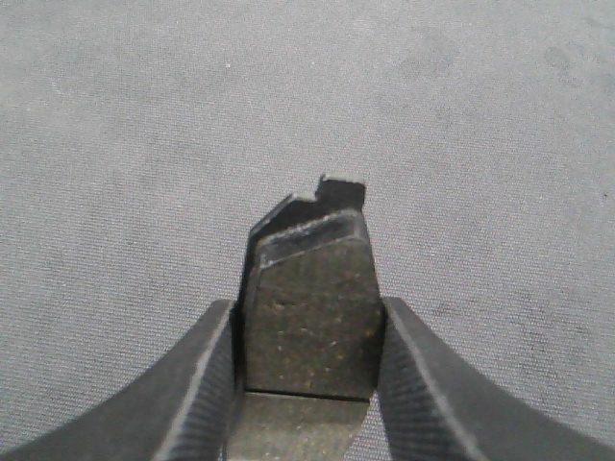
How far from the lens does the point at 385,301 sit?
0.114 metres

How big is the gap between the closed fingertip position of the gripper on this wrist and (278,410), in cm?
2.2

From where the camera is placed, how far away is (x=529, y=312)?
29.7 cm

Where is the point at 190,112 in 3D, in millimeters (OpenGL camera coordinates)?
(-92, 80, -373)

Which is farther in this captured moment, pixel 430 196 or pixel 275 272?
pixel 430 196

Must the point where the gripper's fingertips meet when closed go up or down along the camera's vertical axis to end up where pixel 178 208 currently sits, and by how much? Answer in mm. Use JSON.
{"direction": "up", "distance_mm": 34}

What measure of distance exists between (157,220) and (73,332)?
3.42 inches

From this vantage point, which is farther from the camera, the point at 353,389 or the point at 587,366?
the point at 587,366

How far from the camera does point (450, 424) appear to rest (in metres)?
0.067

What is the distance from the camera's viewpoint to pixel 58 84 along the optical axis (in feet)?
1.271

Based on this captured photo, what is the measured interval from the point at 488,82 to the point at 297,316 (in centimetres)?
33.6

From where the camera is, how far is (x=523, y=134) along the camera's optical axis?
1.180ft

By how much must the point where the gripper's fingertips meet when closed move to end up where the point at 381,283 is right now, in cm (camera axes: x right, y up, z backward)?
(4.7, -1.4, -18.5)

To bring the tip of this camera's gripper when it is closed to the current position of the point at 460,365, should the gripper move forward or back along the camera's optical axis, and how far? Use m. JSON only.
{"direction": "back", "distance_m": 0.035}

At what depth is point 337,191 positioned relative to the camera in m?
0.114

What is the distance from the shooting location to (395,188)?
1.112 ft

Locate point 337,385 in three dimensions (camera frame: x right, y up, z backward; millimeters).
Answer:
(7, -43, -120)

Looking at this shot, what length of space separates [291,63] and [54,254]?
230mm

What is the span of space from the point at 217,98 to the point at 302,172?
0.098 m

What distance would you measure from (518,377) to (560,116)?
204 mm

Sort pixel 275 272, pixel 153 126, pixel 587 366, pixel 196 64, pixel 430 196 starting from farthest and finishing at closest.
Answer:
pixel 196 64 → pixel 153 126 → pixel 430 196 → pixel 587 366 → pixel 275 272

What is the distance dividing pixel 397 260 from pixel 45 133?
0.280 m

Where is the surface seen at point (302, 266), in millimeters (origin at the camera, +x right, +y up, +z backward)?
(-1, -12, -108)

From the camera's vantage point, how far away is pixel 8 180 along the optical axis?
34.6 cm

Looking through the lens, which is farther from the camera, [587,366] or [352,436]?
[587,366]

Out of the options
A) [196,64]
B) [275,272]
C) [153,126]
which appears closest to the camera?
[275,272]

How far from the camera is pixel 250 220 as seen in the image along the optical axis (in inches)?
12.93
